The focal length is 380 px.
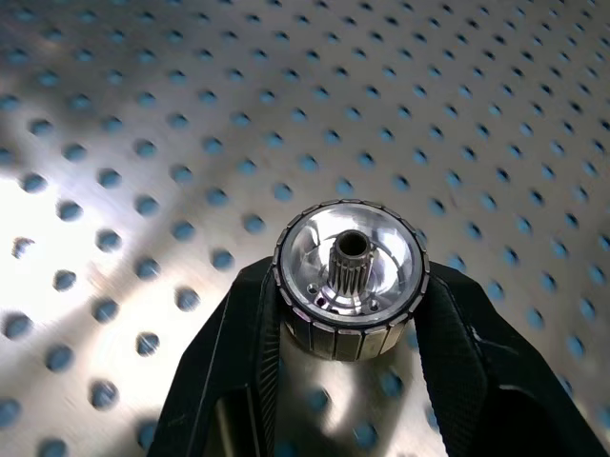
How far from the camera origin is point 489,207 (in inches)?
5.76

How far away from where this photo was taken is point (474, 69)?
0.18 meters

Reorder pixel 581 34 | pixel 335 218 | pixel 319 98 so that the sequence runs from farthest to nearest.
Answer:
1. pixel 581 34
2. pixel 319 98
3. pixel 335 218

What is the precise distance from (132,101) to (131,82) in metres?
0.01

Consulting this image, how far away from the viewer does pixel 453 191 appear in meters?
0.15

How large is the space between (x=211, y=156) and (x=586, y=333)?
149 millimetres

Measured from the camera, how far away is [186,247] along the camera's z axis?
0.12 metres

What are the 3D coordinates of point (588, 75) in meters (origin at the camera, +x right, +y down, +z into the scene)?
(0.152, -0.083, 0.195)

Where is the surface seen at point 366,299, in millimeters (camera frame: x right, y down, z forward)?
(15, 16, 87)

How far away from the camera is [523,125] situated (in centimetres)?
17.0

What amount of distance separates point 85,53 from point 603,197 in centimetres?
22.8

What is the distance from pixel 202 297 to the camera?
0.391 feet

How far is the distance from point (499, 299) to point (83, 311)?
13.7 centimetres

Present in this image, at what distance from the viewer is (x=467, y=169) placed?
0.502ft

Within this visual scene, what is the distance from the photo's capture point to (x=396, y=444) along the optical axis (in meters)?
0.11

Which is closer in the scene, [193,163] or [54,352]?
[54,352]

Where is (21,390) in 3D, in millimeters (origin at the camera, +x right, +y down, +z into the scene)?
(-77, 44, 102)

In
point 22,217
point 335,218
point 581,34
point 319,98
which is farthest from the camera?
point 581,34

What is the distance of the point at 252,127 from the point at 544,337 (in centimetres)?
13.1

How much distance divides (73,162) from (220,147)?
5.2 centimetres

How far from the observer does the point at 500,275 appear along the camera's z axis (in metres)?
0.13
